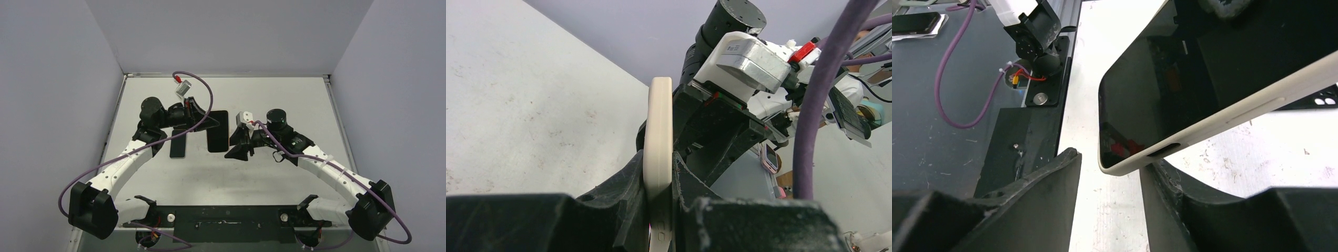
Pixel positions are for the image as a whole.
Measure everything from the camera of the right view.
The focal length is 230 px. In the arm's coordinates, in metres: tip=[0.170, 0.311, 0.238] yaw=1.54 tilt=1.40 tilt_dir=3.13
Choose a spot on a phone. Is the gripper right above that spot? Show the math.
Phone: pixel (1139, 104)
Going straight down, the gripper lands at: (1108, 153)
Gap right in the image ~ 0.021 m
Gap up in the image ~ 0.009 m
Image right, in the arm's axes = (cos(yaw), sin(yaw)) = (cos(1.54), sin(1.54)) = (0.031, 1.000)
Image up, in the arm's axes = (-sin(yaw), cos(yaw)) = (-1.000, 0.031)
Move = gap right * image right + gap up * image up = 0.021 * (0.031, 1.000) + 0.009 * (-1.000, 0.031) = (-0.008, 0.021) m
Goal = tip + move = (0.170, 0.311) + (-0.008, 0.021) = (0.162, 0.332) m
Length of the move = sqrt((-0.008)**2 + 0.021**2) = 0.022 m
Lined up (within 0.02 m)? 0.022 >= 0.02, so no
